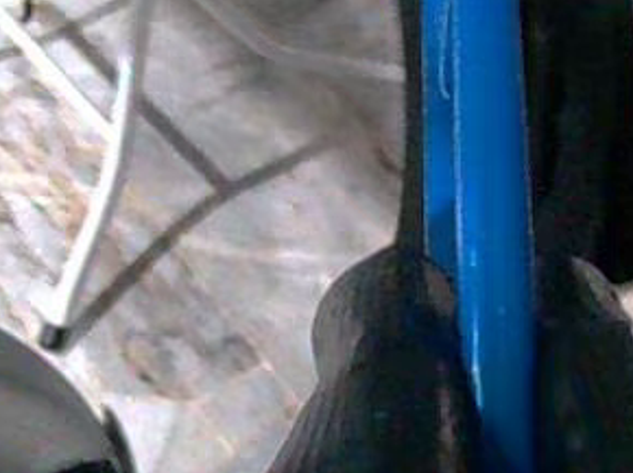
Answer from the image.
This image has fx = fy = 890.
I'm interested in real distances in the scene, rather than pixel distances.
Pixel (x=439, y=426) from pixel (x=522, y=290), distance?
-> 1.7 centimeters.
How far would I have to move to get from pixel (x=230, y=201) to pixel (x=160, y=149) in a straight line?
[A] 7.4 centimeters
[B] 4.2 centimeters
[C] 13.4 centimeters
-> [C]
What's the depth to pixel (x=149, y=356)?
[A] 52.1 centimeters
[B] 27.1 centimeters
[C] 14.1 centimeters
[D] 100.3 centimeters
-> [D]
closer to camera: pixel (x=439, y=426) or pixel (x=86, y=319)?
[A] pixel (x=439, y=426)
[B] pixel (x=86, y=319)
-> [A]
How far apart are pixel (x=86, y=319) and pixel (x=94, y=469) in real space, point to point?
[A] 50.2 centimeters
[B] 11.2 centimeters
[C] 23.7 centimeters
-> [A]
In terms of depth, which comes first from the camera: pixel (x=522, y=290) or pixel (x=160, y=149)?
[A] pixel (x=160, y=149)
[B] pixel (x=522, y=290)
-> [B]
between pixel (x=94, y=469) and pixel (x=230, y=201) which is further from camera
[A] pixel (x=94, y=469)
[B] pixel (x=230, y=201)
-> [B]
